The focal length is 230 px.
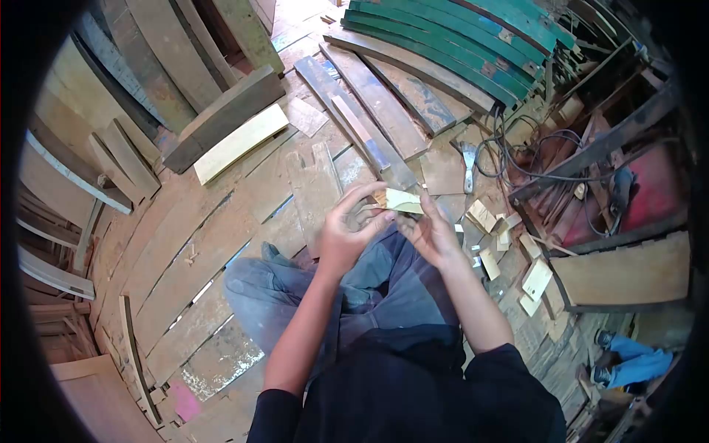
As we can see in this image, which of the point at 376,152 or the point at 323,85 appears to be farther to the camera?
the point at 323,85

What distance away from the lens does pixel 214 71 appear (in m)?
0.68

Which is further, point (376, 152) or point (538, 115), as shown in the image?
point (538, 115)

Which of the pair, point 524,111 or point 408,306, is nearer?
point 408,306

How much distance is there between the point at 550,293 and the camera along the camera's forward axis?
25.32 inches

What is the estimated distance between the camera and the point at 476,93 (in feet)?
2.10

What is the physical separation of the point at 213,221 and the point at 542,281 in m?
1.27

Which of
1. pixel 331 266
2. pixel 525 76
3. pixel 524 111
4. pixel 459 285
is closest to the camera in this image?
pixel 331 266

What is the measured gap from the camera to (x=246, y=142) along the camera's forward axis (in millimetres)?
711

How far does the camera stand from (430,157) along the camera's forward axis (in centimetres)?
75.7

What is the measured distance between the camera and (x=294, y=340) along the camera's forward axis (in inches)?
11.37

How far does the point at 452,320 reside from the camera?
0.42 m

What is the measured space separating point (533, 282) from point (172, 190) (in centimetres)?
152.9

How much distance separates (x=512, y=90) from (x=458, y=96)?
209 mm

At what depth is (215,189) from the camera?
2.428 ft

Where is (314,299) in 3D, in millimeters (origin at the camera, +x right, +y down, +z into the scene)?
(-68, 116, 299)

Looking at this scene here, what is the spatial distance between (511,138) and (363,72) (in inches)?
25.65

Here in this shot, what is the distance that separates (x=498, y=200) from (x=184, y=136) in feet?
4.08

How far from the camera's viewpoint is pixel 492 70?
0.56 meters

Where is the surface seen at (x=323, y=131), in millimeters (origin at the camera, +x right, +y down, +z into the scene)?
(-145, -318, 787)

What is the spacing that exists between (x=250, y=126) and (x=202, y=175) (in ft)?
0.85

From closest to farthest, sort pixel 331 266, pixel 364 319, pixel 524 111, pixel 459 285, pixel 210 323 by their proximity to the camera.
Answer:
pixel 331 266 < pixel 459 285 < pixel 364 319 < pixel 210 323 < pixel 524 111

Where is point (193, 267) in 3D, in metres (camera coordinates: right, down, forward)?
(-0.665, 0.197, 0.691)
